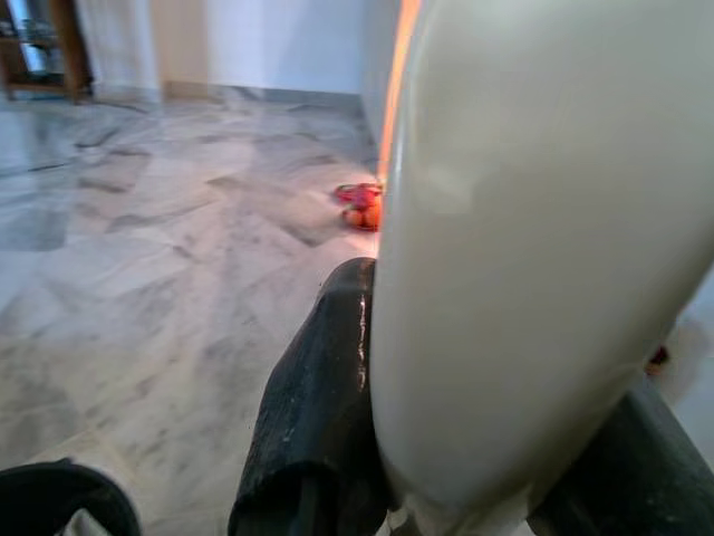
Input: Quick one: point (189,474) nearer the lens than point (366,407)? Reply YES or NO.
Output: NO
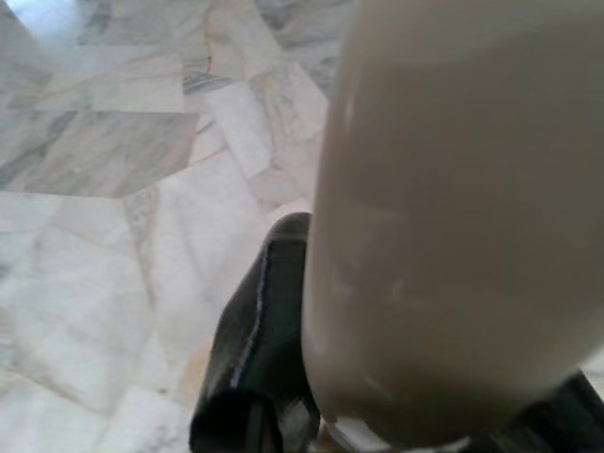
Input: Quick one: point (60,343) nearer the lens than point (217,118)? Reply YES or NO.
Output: YES
